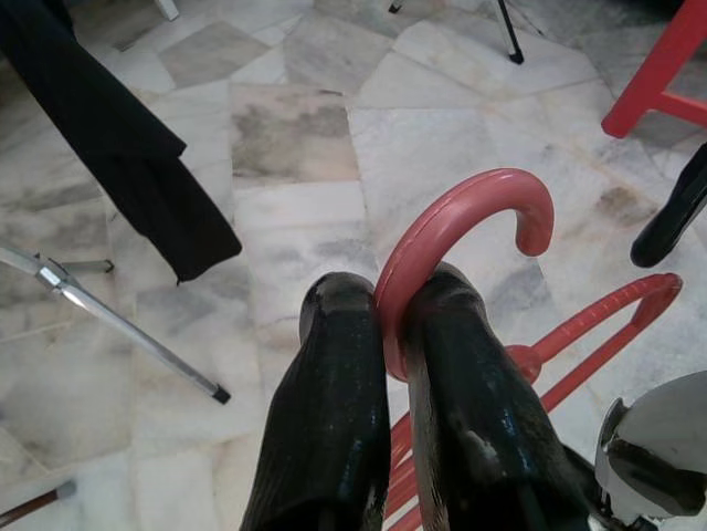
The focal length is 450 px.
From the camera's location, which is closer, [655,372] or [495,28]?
[655,372]

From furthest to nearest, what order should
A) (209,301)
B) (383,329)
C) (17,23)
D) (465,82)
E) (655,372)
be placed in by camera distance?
(465,82)
(209,301)
(655,372)
(17,23)
(383,329)

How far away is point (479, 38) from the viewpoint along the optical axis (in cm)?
118.8

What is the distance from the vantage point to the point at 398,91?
1135 mm

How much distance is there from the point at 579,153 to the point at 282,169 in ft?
2.255

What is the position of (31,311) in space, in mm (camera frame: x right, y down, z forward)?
(-732, 112, 980)

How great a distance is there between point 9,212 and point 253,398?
2.770 feet

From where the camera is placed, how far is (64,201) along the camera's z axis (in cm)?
111.8

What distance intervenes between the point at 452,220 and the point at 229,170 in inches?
42.80

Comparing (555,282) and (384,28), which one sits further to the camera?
(384,28)

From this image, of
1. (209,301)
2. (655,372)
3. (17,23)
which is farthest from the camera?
(209,301)

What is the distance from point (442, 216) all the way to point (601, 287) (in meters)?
0.902

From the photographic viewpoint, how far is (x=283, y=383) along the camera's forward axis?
6.6cm

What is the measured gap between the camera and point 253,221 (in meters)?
1.014

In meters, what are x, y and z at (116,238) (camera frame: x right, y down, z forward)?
(-0.575, -0.055, 1.044)

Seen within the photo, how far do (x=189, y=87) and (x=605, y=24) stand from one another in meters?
1.137

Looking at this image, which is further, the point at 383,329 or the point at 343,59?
the point at 343,59

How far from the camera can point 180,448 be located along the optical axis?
2.678 ft

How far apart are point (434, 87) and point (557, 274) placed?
1.859 ft

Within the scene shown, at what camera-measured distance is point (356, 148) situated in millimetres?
1068

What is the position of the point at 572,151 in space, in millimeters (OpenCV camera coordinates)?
(486, -251, 1002)

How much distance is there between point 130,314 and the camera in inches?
37.43

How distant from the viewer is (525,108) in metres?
1.067
